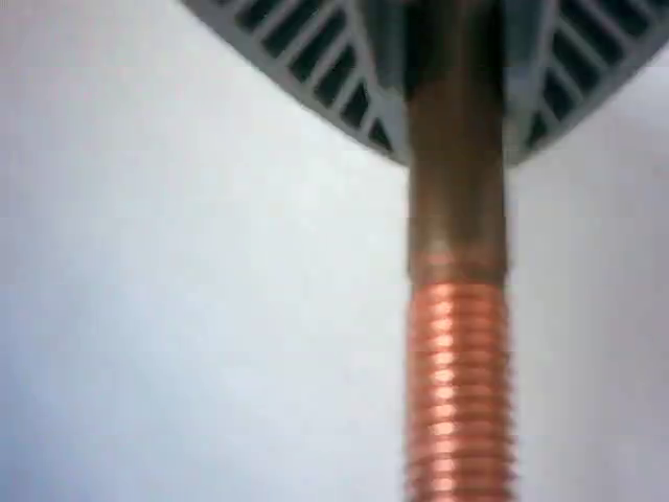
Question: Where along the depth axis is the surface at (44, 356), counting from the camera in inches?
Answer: 6.1

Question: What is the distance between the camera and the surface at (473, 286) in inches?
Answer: 2.8

